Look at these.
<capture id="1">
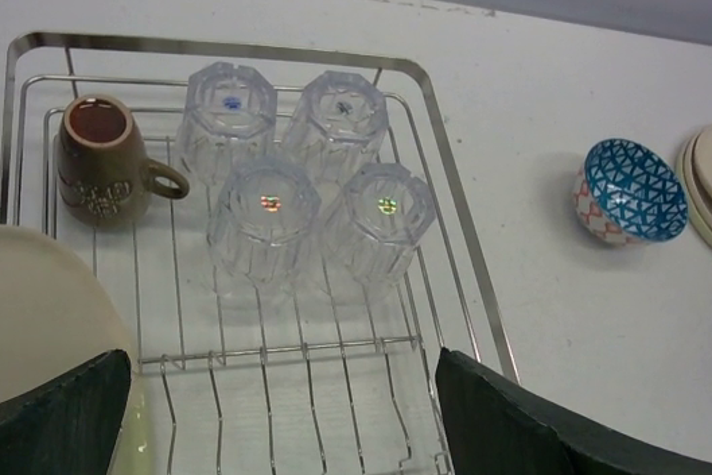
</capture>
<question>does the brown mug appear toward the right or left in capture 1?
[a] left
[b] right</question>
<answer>a</answer>
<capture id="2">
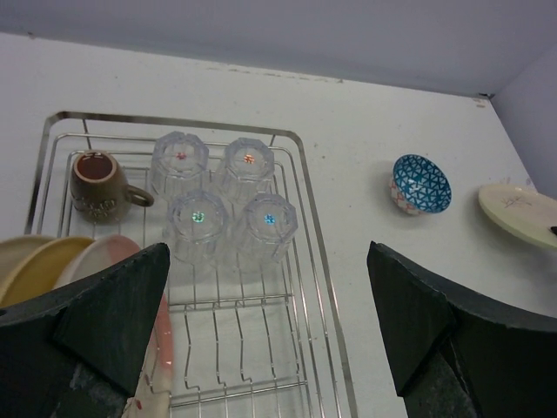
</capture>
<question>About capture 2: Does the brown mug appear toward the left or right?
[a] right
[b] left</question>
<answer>b</answer>
